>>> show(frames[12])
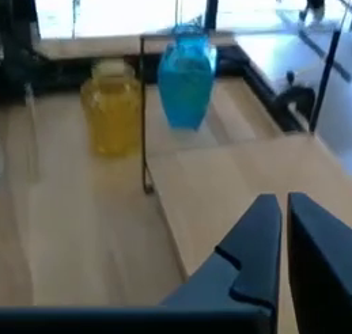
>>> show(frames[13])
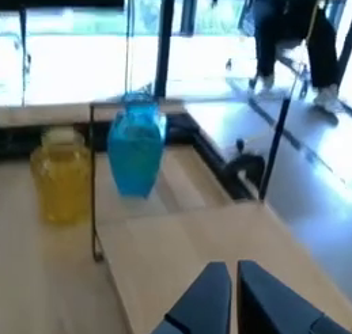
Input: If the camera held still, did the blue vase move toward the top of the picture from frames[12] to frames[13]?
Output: no
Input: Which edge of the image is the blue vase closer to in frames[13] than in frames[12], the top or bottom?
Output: bottom
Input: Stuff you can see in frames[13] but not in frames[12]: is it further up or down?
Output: up
